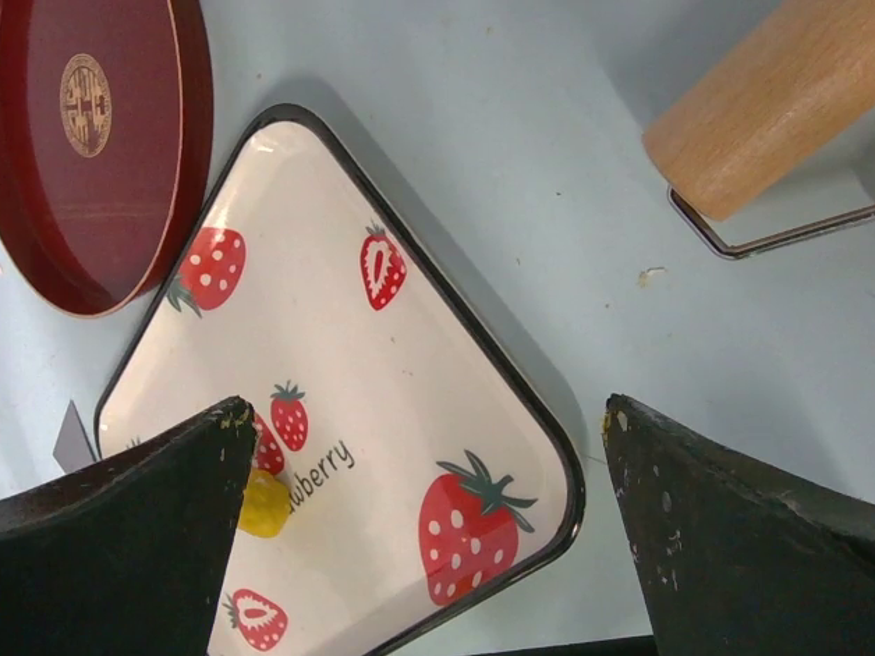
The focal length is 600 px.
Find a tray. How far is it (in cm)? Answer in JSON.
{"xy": [308, 319], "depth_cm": 34.0}
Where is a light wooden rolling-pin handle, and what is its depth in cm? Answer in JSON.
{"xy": [832, 52], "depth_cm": 16.0}
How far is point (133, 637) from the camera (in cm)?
8.9
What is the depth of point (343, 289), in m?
0.321
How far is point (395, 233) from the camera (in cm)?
28.0
